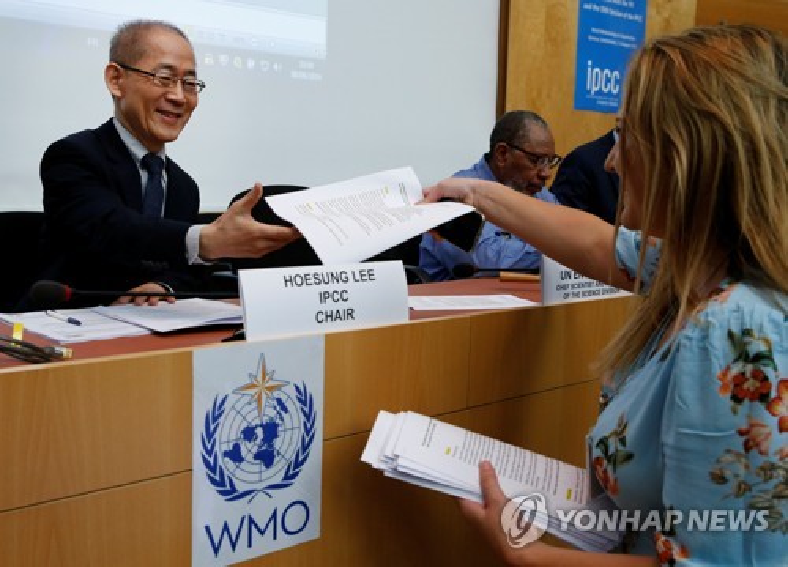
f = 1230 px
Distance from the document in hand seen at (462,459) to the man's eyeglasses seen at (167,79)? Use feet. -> 3.7
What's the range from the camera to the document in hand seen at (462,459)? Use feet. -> 4.8
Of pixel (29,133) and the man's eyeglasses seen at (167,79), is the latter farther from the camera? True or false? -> false
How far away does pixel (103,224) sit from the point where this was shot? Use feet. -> 6.8
